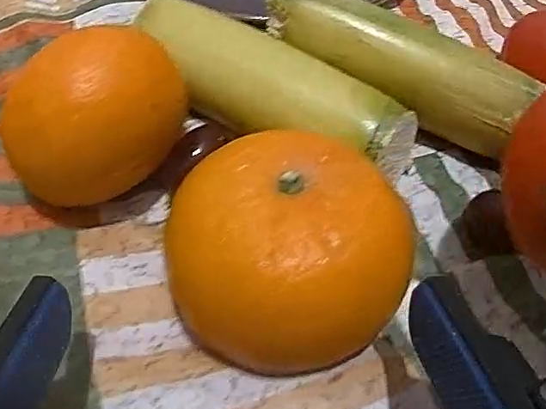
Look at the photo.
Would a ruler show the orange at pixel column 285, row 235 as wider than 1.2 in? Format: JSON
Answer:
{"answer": true}
